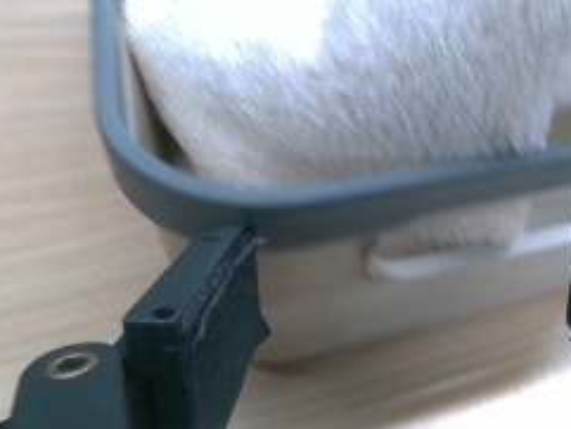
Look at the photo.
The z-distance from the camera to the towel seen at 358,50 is 11.3 cm.
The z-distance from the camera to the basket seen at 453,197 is 11.0 cm.
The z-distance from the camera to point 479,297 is 17.2 cm.
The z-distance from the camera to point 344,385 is 16.9 cm.
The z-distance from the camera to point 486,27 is 9.5 cm.
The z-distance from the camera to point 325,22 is 12.5 cm.
